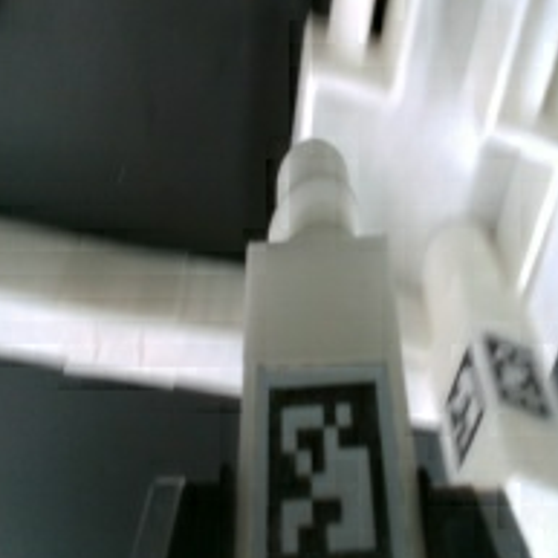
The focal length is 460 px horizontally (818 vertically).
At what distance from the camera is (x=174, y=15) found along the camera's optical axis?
18.6cm

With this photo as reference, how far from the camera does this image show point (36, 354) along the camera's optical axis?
21.1 centimetres

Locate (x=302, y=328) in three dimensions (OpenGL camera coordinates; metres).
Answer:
(0.004, -0.005, -0.081)

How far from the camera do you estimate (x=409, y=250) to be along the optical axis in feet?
0.71

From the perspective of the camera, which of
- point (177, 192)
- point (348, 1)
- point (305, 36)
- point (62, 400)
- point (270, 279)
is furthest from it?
point (62, 400)

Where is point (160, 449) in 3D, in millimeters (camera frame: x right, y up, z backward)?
(-69, -56, -272)

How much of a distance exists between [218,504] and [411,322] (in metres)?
0.16

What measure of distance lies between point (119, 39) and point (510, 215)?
0.17 meters

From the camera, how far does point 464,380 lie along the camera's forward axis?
0.17m

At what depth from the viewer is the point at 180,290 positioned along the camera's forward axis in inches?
8.76

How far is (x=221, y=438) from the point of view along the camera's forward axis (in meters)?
0.27

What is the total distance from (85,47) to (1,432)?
15.3cm

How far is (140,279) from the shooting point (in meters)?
0.22

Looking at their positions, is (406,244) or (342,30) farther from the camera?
(406,244)

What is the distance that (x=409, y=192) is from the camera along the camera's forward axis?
0.679 ft

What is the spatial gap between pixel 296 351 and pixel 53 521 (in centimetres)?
27.3

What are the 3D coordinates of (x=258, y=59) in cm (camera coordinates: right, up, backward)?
(-0.8, 5.2, -19.1)

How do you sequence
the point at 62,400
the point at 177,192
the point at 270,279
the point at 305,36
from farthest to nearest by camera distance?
the point at 62,400 > the point at 177,192 > the point at 305,36 > the point at 270,279

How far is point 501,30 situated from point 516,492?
9.0 centimetres

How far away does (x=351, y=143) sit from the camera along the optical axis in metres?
0.20

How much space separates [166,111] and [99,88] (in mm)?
28

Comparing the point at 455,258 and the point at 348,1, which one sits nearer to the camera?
the point at 348,1

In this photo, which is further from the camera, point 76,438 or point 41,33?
point 76,438
